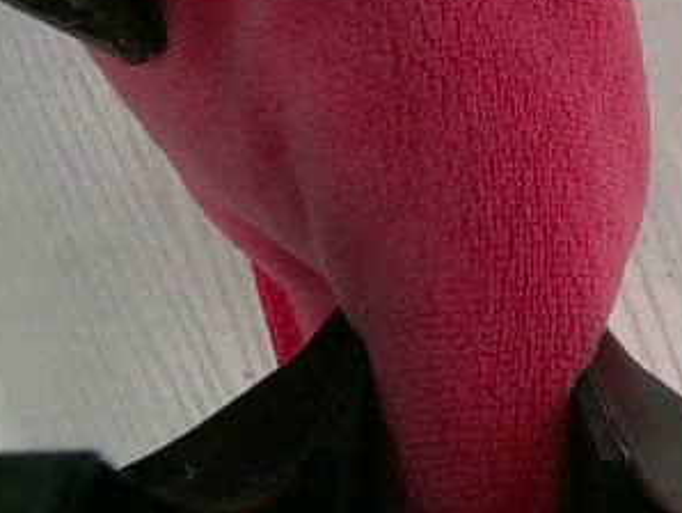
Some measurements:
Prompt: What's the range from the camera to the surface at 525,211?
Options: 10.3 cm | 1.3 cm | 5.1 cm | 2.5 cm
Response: 10.3 cm

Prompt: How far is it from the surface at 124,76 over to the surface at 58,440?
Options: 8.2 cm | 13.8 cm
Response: 8.2 cm

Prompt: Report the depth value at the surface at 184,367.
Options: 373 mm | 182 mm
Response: 182 mm

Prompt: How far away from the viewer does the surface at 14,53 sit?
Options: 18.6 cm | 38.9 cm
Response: 18.6 cm

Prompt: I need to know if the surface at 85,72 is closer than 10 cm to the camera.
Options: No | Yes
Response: No

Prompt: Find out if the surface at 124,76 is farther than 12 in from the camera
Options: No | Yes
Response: No

